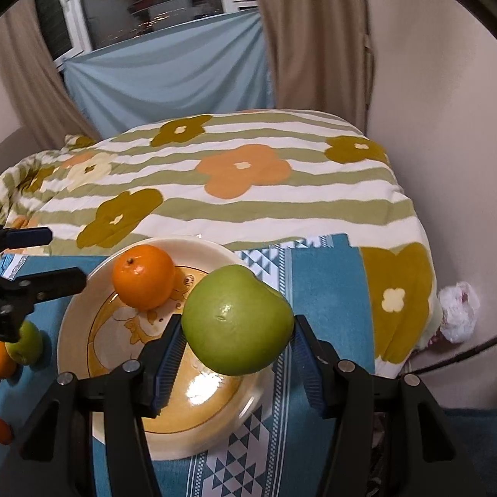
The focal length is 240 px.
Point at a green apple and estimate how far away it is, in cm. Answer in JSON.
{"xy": [237, 323], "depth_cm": 9.5}
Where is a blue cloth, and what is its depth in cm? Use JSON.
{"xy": [203, 66], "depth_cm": 97.5}
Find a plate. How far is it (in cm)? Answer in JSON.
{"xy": [103, 333], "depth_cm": 20.2}
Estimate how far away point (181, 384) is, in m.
0.17
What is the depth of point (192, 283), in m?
0.23
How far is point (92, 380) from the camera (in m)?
0.06
